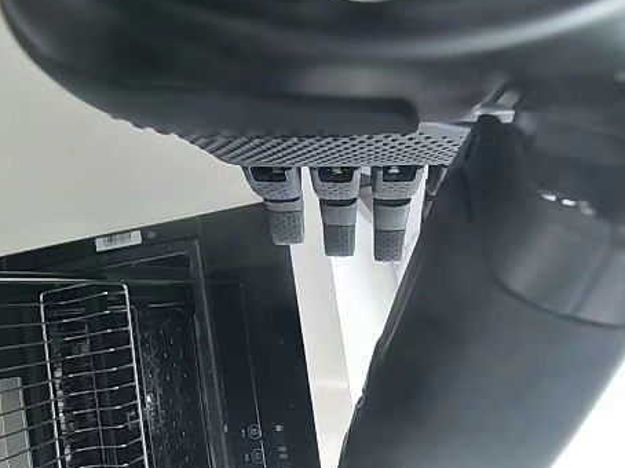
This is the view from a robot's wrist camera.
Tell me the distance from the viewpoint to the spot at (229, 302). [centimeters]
44.4 centimeters

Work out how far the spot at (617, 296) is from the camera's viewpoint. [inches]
2.0 inches

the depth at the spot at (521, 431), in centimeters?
6.1 centimeters

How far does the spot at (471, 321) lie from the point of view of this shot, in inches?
2.3 inches

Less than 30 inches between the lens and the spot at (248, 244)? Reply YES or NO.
YES

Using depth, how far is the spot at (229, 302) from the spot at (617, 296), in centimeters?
41.7 centimeters

